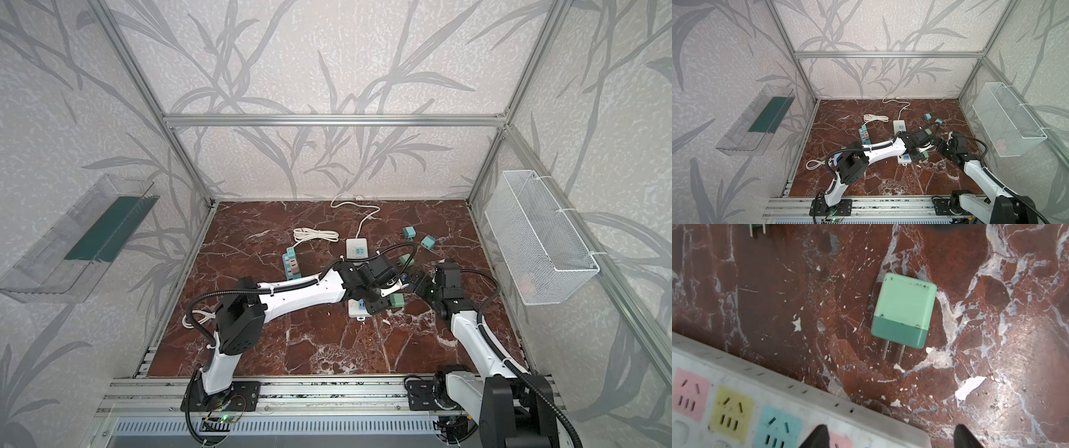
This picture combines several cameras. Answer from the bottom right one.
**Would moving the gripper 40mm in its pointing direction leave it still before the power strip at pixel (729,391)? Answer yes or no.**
yes

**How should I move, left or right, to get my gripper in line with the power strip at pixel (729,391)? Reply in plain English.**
With the gripper as reference, the power strip at pixel (729,391) sits to the left.

